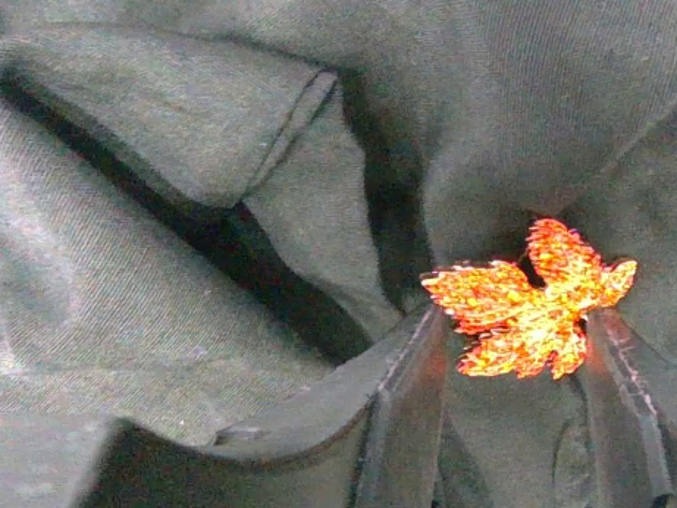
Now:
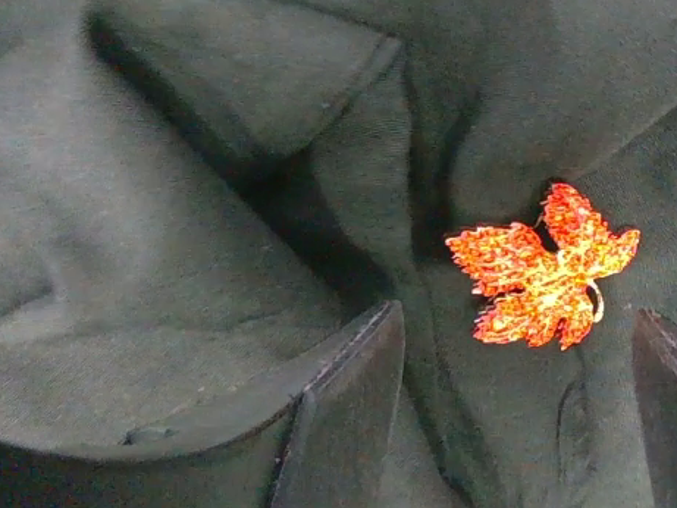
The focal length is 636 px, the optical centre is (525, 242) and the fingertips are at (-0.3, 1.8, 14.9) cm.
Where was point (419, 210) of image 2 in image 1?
[386, 247]
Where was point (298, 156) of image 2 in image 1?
[247, 194]
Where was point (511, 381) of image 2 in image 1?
[503, 414]
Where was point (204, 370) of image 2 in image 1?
[181, 406]
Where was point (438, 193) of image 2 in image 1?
[406, 228]
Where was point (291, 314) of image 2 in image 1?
[245, 357]
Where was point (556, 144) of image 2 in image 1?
[526, 179]
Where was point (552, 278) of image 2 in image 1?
[541, 313]
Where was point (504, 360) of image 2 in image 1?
[494, 393]
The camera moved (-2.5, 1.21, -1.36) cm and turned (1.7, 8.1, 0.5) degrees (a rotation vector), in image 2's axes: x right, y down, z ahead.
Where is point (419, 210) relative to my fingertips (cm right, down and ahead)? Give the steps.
Match in image 1: (386, 247)
Lens distortion: small
Corrected for the turn = (386, 247) rotated by (-1.7, -8.1, -0.5) degrees = (288, 268)
Parallax in x = 288 - 419 = -131 px
Pixels from centre = 288 - 525 = -237 px
Depth = (focal length * move right - pixels from centre * move ahead) / parallax = (636 * (-2.5) - (-237) * (-1.36)) / (-131) = (-1590 - 322.32) / (-131) = -1912.32 / (-131) = 14.6 cm
Right of the camera = (x - centre x) * depth / focal length = (419 - 525) * 14.6 / 636 = -2.4 cm
Down from the camera = (y - centre y) * depth / focal length = (210 - 242) * 14.6 / 636 = -0.7 cm
From the fingertips = (right, down, depth) - fingertips = (-2.4, -0.7, 14.6) - (-0.3, 1.8, 14.9) = (-2.1, -2.5, -0.3) cm
If I closed now, would that point be between the fingertips? no
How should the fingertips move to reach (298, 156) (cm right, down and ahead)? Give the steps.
Match in image 1: (247, 194)
Lens distortion: small
Corrected for the turn = (247, 194) rotated by (-1.7, -8.1, -0.5) degrees = (132, 213)
Parallax in x = 132 - 298 = -166 px
Pixels from centre = 132 - 525 = -393 px
Depth = (focal length * move right - pixels from centre * move ahead) / parallax = (636 * (-2.5) - (-393) * (-1.36)) / (-166) = (-1590 - 534.48) / (-166) = -2124.48 / (-166) = 12.8 cm
Right of the camera = (x - centre x) * depth / focal length = (298 - 525) * 12.8 / 636 = -4.6 cm
Down from the camera = (y - centre y) * depth / focal length = (156 - 242) * 12.8 / 636 = -1.7 cm
From the fingertips = (right, down, depth) - fingertips = (-4.6, -1.7, 12.8) - (-0.3, 1.8, 14.9) = (-4.3, -3.5, -2.1) cm
If I closed now, would that point be between the fingertips? no
